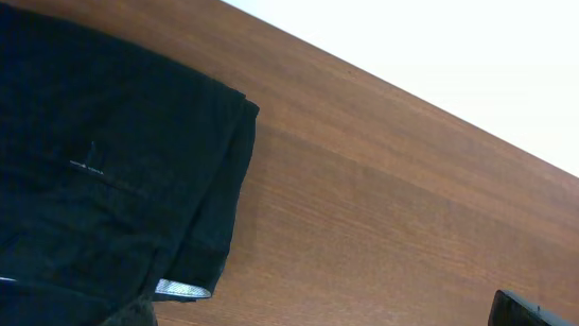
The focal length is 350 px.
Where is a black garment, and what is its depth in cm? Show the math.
Location: (120, 134)
Edge pixels: (62, 288), (129, 44)
Size in the image = √((129 - 62)² + (288 - 44)²) = 253 px
Physical size ≈ 24.1 cm
Depth = focal length × physical size / size in the image = 350 × 24.1 / 253 = 33.3 cm
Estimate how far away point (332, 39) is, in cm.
49.2
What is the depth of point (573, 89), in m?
0.47
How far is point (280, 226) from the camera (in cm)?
41.7
